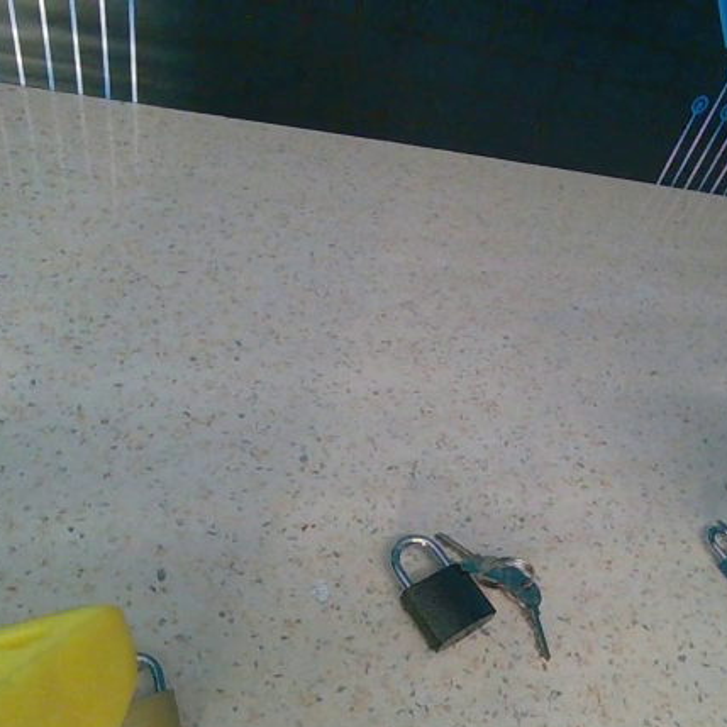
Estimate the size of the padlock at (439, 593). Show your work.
Real size ≈ 5.2 cm
Edges: (404, 538), (467, 635)
Size in pixels = sqrt((467 - 404)^2 + (635 - 538)^2) = 116 px
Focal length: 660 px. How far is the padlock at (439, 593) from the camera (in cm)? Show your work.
Depth = focal length * real size / size in pixels = 660 * 5.2 / 116 = 29.6 cm
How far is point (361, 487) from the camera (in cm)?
32.1
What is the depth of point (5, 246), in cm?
36.1
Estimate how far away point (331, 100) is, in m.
0.55
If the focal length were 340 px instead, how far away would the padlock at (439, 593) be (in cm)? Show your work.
Depth = focal length * real size / size in pixels = 340 * 5.2 / 116 = 15.2 cm
